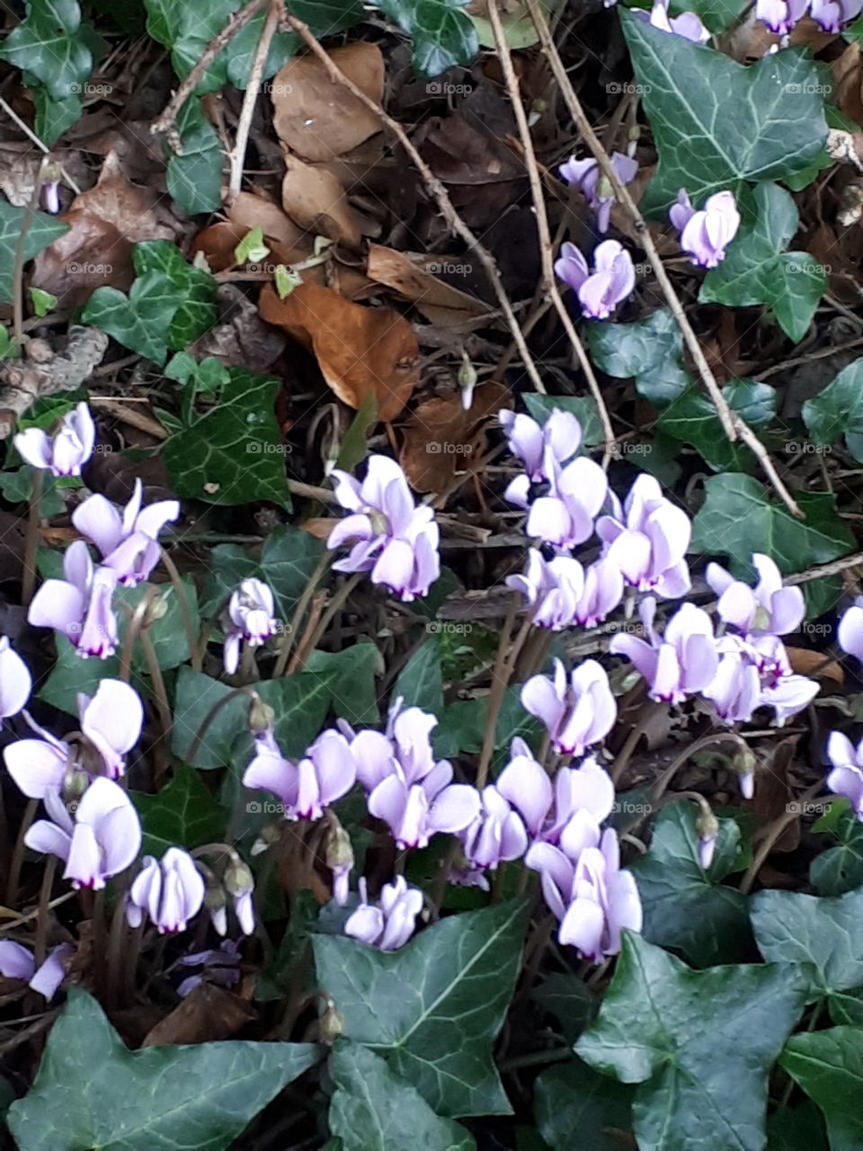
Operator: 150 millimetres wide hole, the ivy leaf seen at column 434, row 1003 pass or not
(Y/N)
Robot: Y
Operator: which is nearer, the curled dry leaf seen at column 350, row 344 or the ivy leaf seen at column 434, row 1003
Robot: The ivy leaf.
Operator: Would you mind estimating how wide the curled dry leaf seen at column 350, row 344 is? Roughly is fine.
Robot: 33 millimetres, roughly.
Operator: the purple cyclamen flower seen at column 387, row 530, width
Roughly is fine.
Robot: roughly 33 millimetres
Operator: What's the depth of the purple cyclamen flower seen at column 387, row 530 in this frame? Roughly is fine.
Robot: Estimated at 530 millimetres.
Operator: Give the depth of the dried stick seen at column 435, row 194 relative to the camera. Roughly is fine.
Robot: Its depth is about 658 millimetres.
